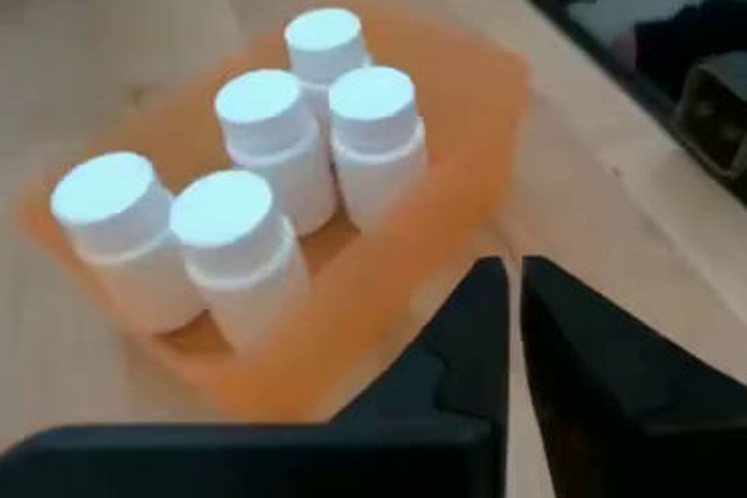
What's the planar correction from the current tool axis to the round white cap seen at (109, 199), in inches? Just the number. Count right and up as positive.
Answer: [-5.0, -1.3]
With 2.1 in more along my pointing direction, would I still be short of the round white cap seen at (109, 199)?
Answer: yes
